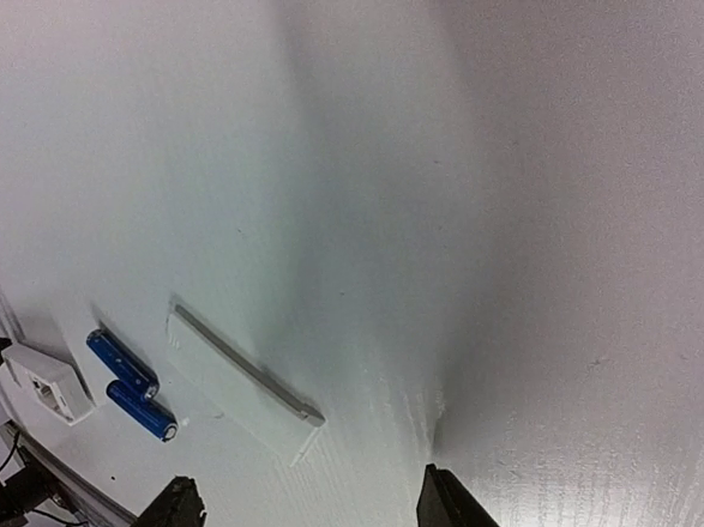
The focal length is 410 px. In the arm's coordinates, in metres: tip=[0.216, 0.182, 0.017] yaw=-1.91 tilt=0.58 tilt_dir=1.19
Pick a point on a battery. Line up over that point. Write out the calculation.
Battery: pixel (154, 418)
Spot straight below the gripper: (354, 440)
Error right in the image ≈ -0.094 m
Error up in the image ≈ -0.035 m (measured in the arm's xy plane; from this camera angle, the point appears above the landing spot)
Image right, in the arm's axes = (cos(yaw), sin(yaw)) = (cos(-1.91), sin(-1.91)) = (-0.333, -0.943)
Image up, in the arm's axes = (-sin(yaw), cos(yaw)) = (0.943, -0.333)
Move = error right · image right + error up · image up = -0.094 · (-0.333, -0.943) + (-0.035) · (0.943, -0.333) = (-0.002, 0.100) m
New position = tip + move = (0.216, 0.182) + (-0.002, 0.100) = (0.214, 0.282) m
Length of the move = √((-0.002)² + 0.100²) = 0.100 m
Already lined up (within 0.02 m)? 0.100 ≥ 0.02, so no
